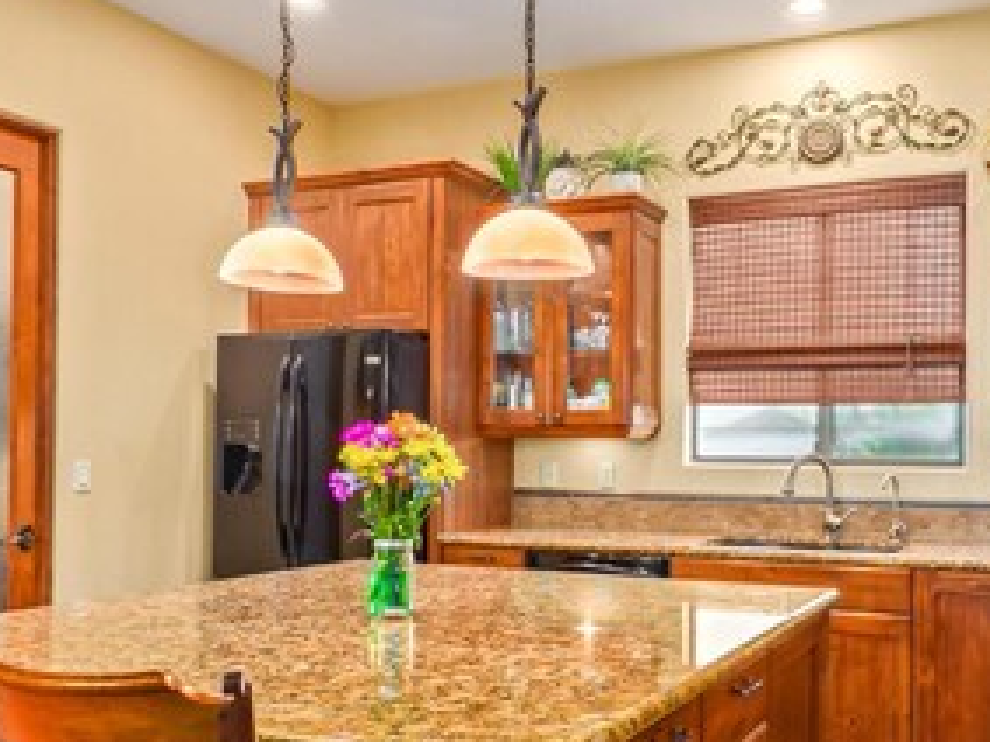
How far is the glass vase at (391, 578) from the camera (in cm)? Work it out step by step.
Endpoints: (392, 537), (390, 617)
Actual span ≈ 18.0 cm
Apparent span = √((392 - 390)² + (617 - 537)²) = 80 px
Focal length ≈ 1080 px
Depth = focal length · actual span / apparent span = 1080 · 18.0 / 80 = 243.0 cm
